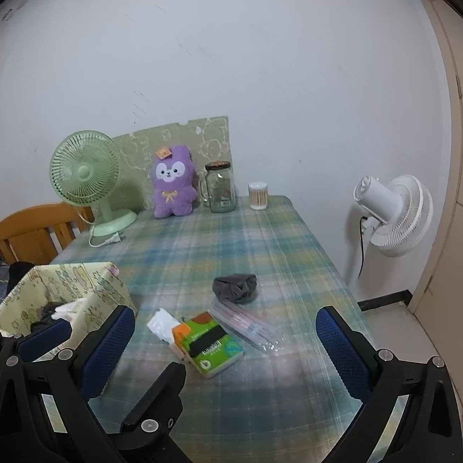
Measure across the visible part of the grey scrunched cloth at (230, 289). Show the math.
True span ≈ 6.0 cm
Edges: (212, 289), (256, 289)
Span in the image = 256 − 212 = 44 px
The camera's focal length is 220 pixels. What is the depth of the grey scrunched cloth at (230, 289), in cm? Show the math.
Depth = focal length × true span ÷ span in the image = 220 × 6.0 ÷ 44 = 30.0 cm
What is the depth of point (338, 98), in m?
0.54
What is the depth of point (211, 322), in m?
0.25
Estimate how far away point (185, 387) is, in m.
0.21
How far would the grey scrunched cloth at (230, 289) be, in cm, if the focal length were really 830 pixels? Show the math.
Depth = focal length × true span ÷ span in the image = 830 × 6.0 ÷ 44 = 113.2 cm
